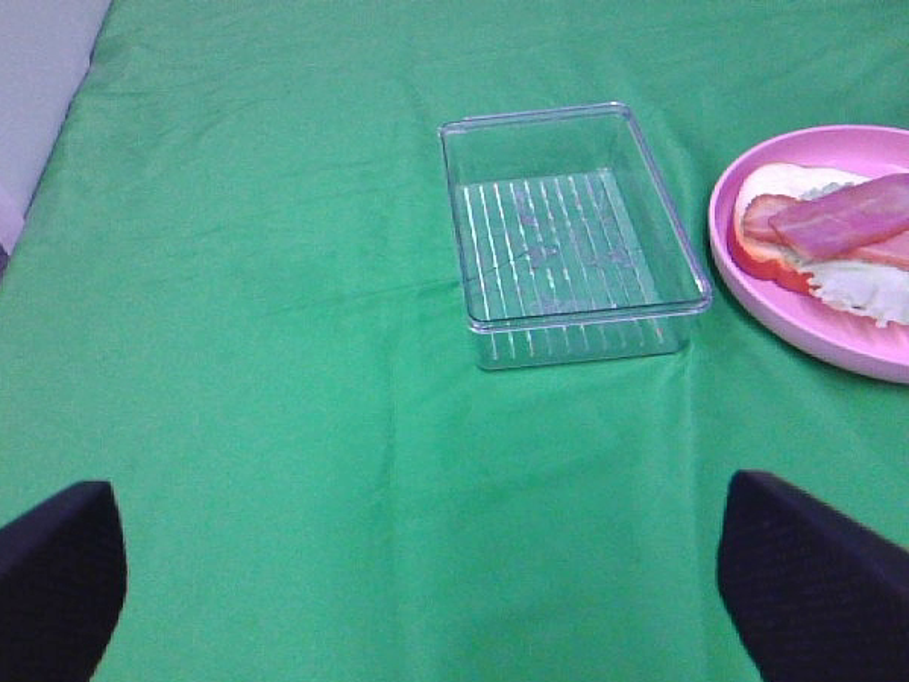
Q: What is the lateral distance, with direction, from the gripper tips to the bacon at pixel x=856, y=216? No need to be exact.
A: Right 26 cm
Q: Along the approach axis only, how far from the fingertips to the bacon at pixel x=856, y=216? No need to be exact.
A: 33 cm
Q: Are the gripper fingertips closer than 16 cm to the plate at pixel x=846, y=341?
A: No
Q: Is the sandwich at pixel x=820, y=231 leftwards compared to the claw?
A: No
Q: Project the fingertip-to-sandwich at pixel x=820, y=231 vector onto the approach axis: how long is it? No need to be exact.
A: 34 cm
